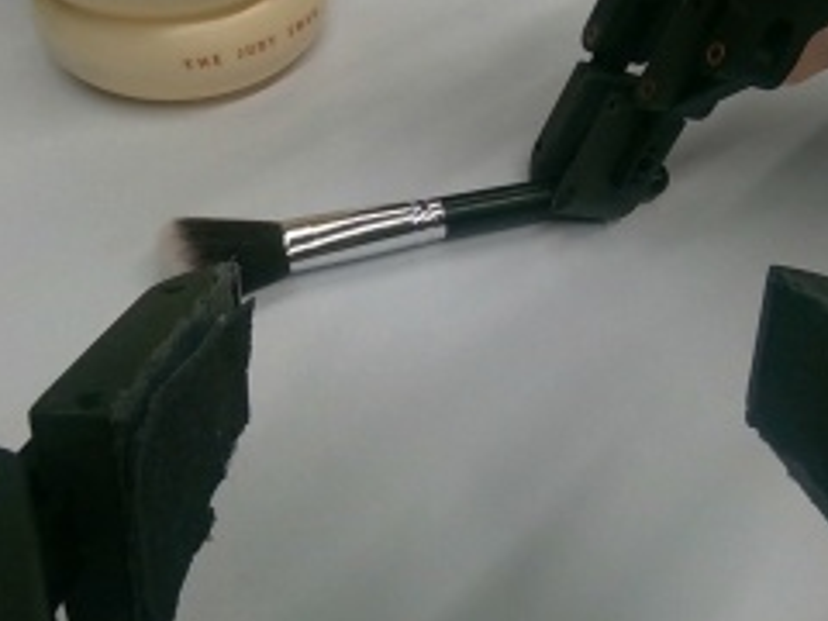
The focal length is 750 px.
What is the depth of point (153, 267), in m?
0.213
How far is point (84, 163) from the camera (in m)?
0.239
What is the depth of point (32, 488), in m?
0.067
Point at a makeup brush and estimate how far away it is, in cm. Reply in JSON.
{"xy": [274, 250], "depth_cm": 20.9}
